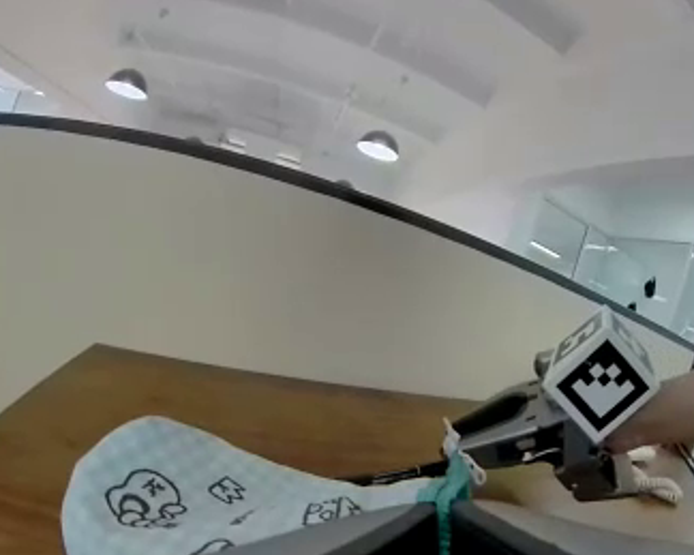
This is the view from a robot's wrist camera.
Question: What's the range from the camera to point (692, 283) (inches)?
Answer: Roughly 90.4 inches.

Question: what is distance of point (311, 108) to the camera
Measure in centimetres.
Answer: It's about 508.8 centimetres away.

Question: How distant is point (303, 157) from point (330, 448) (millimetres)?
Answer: I'd say 6038 millimetres.

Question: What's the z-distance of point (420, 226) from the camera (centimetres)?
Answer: The depth is 48.1 centimetres.

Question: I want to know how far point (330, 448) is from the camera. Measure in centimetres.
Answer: The depth is 29.9 centimetres.

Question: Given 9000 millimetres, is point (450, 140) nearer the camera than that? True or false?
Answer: true

